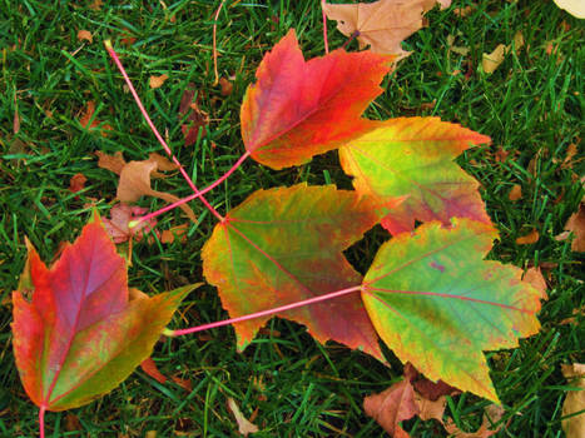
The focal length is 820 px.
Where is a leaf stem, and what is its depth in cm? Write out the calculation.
Location: (266, 313)
Endpoints: (165, 333), (361, 288)
Size in the image = √((361 - 165)² + (333 - 288)²) = 201 px
True size ≈ 7.5 cm
Depth = focal length · true size / size in the image = 820 · 7.5 / 201 = 30.6 cm
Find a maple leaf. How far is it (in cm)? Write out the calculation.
Location: (83, 322)
Endpoints: (43, 409), (113, 244)
Size in the image = √((113 - 43)² + (409 - 244)²) = 179 px
True size ≈ 6.4 cm
Depth = focal length · true size / size in the image = 820 · 6.4 / 179 = 29.3 cm
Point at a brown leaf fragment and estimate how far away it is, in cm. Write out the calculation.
Location: (142, 185)
Endpoints: (120, 173), (196, 217)
Size in the image = √((196 - 120)² + (217 - 173)²) = 88 px
True size ≈ 3.4 cm
Depth = focal length · true size / size in the image = 820 · 3.4 / 88 = 31.7 cm
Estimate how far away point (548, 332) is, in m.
0.35
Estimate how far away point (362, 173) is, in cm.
32.7
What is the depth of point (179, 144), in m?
0.35
